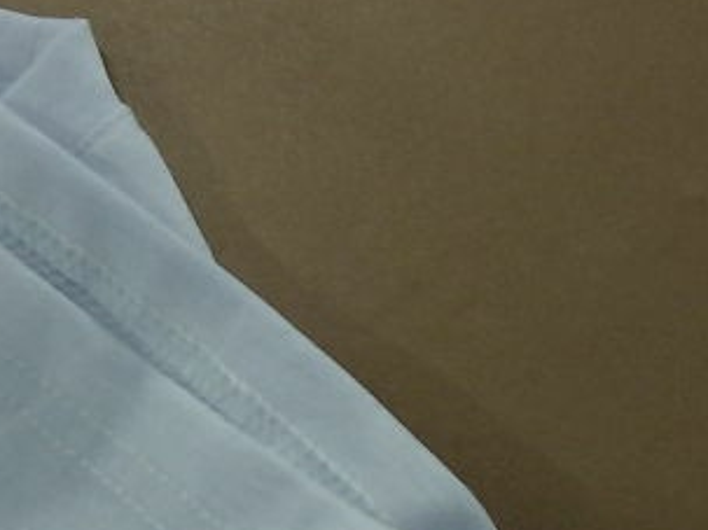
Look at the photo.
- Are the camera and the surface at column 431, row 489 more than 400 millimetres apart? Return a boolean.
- False
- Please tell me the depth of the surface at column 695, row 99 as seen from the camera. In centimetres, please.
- 18.9 centimetres.
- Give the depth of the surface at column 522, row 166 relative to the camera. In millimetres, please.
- 187 millimetres.
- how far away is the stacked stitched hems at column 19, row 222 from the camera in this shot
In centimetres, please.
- 19.0 centimetres.
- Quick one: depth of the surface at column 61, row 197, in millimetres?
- 191 millimetres.
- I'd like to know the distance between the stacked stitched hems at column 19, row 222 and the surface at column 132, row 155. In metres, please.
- 0.023 metres.
